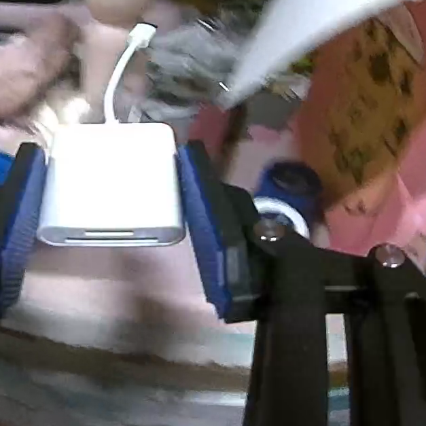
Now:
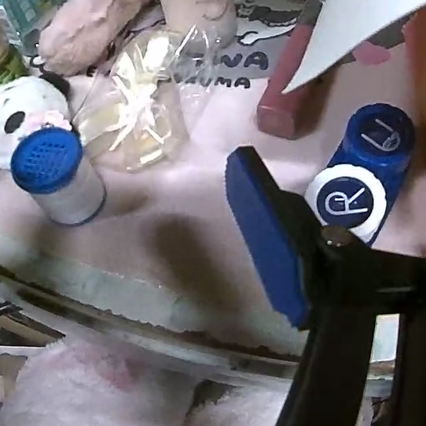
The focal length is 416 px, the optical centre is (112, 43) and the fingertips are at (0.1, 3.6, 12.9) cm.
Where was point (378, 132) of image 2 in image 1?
[287, 178]
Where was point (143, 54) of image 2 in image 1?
[63, 109]
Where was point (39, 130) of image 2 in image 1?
out of view
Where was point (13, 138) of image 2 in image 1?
out of view
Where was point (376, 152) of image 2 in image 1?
[288, 192]
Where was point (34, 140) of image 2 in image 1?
out of view
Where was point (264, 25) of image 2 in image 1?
[168, 105]
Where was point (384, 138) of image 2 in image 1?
[293, 182]
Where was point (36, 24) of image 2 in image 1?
out of view
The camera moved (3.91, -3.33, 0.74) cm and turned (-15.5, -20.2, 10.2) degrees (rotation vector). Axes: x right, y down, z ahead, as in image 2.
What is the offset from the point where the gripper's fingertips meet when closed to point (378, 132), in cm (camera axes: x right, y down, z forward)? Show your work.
Match in image 1: (287, 178)
Lens distortion: too large to triangulate
Estimated depth ≈ 12.7 cm
Right of the camera ≈ 9.7 cm
Down from the camera ≈ 3.3 cm
Offset = (right, down, depth) - fingertips = (9.7, 3.3, 12.7) - (0.1, 3.6, 12.9) = (9.6, -0.3, -0.2) cm
Between the fingers? no
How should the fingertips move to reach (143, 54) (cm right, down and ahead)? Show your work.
Match in image 1: (63, 109)
Lens distortion: small
With the camera's turn undone = (63, 109) rotated by (15.5, 20.2, -10.2) degrees = (214, -10)
Shift in x = 214 - 143 = 71 px
Pixels from centre = 214 - 112 = 102 px
Depth = (focal length × move right - pixels from centre × move ahead) / shift = (416 × 3.91 - 102 × 0.74) / 71 = (1626.56 - 75.48) / 71 = 1551.08 / 71 = 21.8 cm
Right of the camera = (x - centre x) × depth / focal length = (143 - 112) × 21.8 / 416 = 1.6 cm
Down from the camera = (y - centre y) × depth / focal length = (54 - 43) × 21.8 / 416 = 0.6 cm
Offset = (right, down, depth) - fingertips = (1.6, 0.6, 21.8) - (0.1, 3.6, 12.9) = (1.5, -3.0, 8.9) cm
Between the fingers? no
